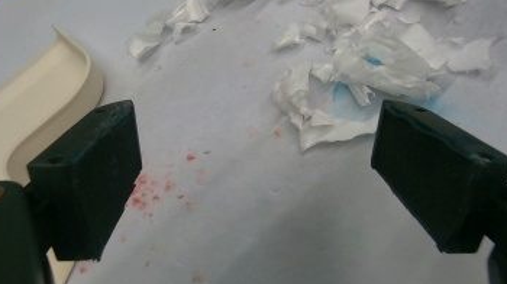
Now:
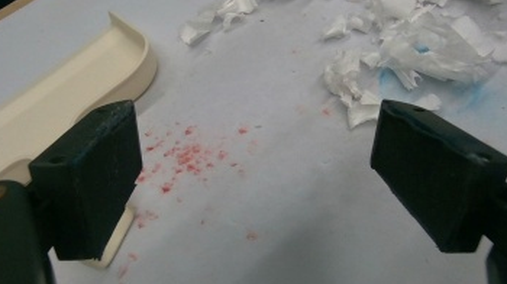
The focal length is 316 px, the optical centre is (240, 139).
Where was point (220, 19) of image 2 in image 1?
[170, 30]
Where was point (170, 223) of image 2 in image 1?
[113, 267]
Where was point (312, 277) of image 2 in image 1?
out of view
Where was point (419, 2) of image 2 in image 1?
[374, 6]
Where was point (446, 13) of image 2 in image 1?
[402, 18]
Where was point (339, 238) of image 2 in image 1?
[288, 279]
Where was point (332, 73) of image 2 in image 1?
[281, 91]
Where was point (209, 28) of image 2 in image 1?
[159, 40]
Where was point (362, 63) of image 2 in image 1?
[314, 77]
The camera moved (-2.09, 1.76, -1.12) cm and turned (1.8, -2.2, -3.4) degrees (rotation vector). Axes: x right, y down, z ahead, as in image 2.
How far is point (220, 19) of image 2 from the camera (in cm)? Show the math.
Match in image 1: (170, 30)
Lens distortion: small
With the camera's turn undone = (170, 30) rotated by (-1.8, 2.2, 3.4) degrees = (189, 38)
Parallax in x = 189 - 220 = -31 px
Pixels from centre = 189 - 240 = -51 px
Depth = (focal length × move right - pixels from centre × move ahead) / parallax = (316 × (-2.09) - (-51) × (-1.12)) / (-31) = (-660.44 - 57.12) / (-31) = -717.56 / (-31) = 23.1 cm
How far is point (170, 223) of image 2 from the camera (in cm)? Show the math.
Match in image 1: (113, 267)
Lens distortion: small
With the camera's turn undone = (113, 267) rotated by (-1.8, 2.2, 3.4) degrees = (118, 269)
Parallax in x = 118 - 170 = -52 px
Pixels from centre = 118 - 240 = -122 px
Depth = (focal length × move right - pixels from centre × move ahead) / parallax = (316 × (-2.09) - (-122) × (-1.12)) / (-52) = (-660.44 - 136.64) / (-52) = -797.08 / (-52) = 15.3 cm
